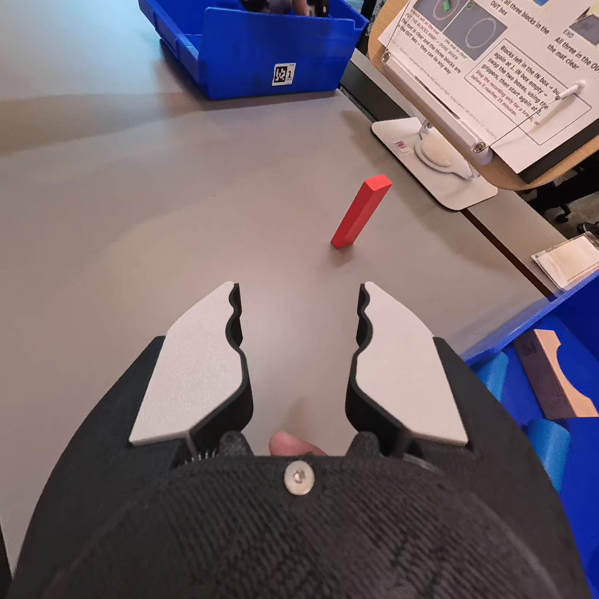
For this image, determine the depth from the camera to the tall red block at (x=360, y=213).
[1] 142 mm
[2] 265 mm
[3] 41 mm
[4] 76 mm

2

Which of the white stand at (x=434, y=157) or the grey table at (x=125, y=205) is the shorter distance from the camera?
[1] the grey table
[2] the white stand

1

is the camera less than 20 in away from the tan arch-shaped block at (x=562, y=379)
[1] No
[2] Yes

2

